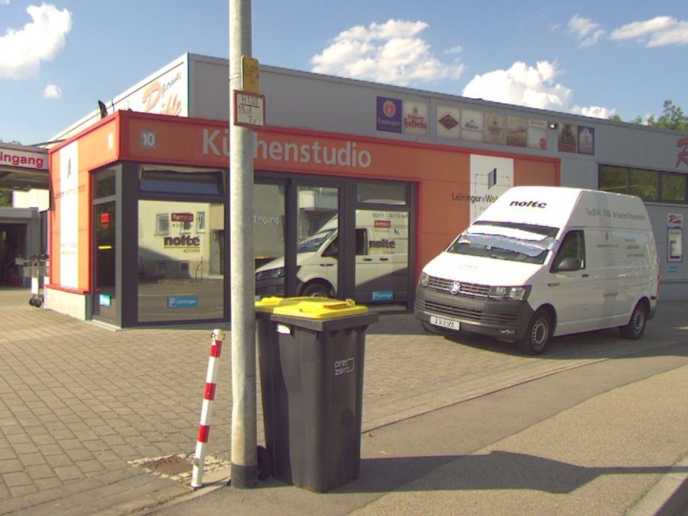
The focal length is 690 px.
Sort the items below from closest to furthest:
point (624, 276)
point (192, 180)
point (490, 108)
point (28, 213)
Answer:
point (192, 180) < point (624, 276) < point (490, 108) < point (28, 213)

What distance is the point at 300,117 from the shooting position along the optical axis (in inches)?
536

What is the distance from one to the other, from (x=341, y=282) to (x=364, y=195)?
1.62 metres

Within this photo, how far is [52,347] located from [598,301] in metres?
8.15

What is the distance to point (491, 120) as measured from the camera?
16736 mm

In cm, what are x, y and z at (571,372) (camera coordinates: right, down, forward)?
(259, 128, 855)

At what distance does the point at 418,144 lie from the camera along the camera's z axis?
13.5m

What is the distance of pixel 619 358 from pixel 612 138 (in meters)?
11.0

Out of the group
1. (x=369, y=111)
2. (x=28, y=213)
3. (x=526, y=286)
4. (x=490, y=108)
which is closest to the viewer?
(x=526, y=286)

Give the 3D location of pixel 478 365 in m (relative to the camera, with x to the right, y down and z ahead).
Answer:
(1.64, 1.28, 9.03)

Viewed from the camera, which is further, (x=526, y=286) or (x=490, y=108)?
(x=490, y=108)

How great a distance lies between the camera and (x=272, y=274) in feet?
42.7

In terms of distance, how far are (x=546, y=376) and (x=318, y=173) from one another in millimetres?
5401

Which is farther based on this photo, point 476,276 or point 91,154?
point 91,154

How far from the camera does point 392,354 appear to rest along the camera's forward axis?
9.20 m

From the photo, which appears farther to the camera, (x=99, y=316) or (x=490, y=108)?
(x=490, y=108)

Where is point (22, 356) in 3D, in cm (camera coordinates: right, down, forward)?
(-372, 109, 760)

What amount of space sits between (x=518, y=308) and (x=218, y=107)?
6257mm

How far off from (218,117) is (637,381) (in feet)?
26.1

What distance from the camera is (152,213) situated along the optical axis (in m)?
41.9

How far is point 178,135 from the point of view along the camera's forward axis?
10.5m

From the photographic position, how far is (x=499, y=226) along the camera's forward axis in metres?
11.3

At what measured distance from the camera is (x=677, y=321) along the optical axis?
15254 mm
